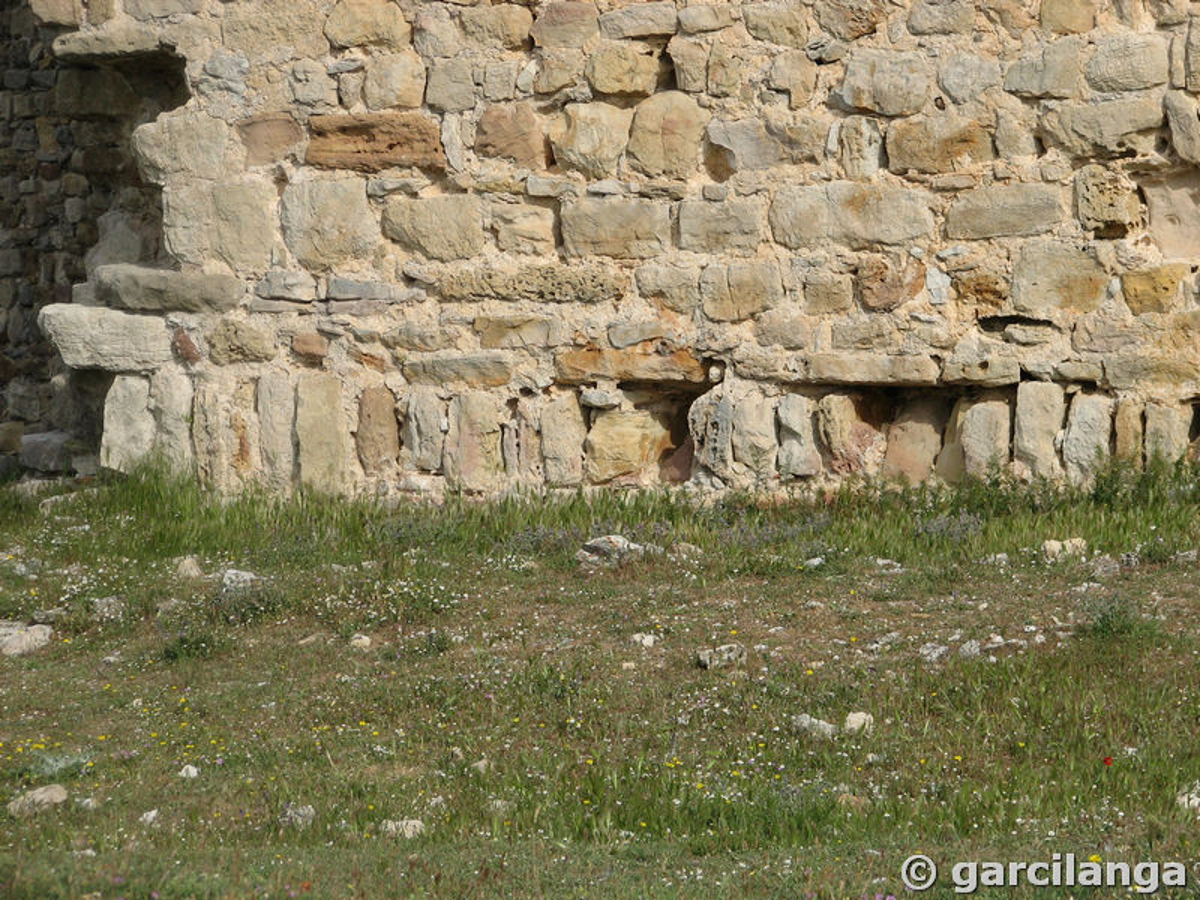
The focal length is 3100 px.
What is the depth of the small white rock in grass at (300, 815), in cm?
755.9
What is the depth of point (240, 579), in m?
11.40
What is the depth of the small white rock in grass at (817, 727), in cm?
838.3
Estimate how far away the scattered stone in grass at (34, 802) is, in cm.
785.7
